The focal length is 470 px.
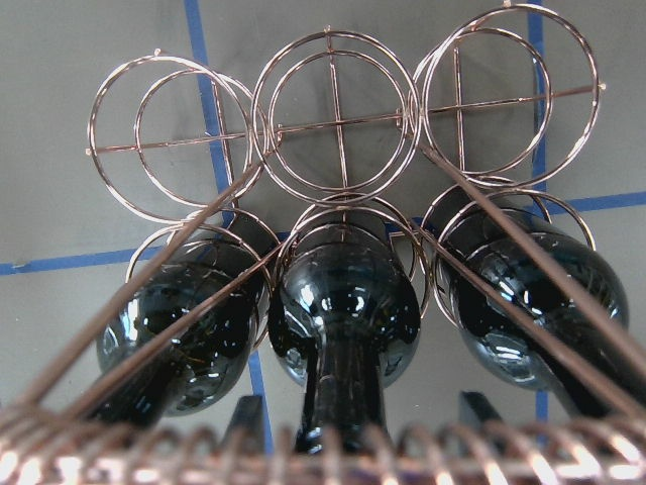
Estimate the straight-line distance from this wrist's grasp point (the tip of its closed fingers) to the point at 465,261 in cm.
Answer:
10.7

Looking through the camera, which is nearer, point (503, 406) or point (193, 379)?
point (193, 379)

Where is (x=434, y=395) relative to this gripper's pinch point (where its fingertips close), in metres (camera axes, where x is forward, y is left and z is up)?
(0.239, -0.079, -0.073)

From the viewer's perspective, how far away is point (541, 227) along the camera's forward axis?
0.222 meters

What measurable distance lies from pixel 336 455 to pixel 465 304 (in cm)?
13.2

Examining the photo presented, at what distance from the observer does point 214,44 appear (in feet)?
1.113

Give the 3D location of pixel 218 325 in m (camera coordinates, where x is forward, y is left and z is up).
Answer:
(0.209, 0.049, -0.039)

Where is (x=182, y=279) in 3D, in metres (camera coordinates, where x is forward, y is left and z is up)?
(0.216, 0.068, -0.019)

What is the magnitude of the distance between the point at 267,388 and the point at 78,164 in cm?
24.1

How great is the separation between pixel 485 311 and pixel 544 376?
0.038 metres

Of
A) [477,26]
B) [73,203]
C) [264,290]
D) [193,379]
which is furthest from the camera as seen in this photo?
[73,203]

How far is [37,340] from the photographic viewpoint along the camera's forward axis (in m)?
0.406

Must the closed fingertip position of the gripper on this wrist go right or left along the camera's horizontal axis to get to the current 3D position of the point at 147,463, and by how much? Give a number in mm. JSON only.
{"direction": "left", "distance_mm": 50}

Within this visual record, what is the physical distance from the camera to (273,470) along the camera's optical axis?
0.109 meters

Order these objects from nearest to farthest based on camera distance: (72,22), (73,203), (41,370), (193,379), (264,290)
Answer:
(193,379)
(264,290)
(72,22)
(73,203)
(41,370)

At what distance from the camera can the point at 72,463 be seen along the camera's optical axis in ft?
0.312

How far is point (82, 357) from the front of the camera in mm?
408

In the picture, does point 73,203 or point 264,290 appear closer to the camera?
point 264,290

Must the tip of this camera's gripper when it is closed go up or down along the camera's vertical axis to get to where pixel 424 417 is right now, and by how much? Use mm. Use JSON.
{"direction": "down", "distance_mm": 95}

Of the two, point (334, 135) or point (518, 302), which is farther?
point (334, 135)

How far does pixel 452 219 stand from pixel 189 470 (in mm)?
207

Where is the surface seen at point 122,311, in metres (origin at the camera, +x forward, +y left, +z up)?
(0.207, 0.091, -0.032)

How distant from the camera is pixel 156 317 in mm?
201

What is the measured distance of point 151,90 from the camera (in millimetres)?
325

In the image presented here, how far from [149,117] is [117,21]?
7.0 cm

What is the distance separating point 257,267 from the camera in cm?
25.4

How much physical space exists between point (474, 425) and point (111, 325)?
0.157 m
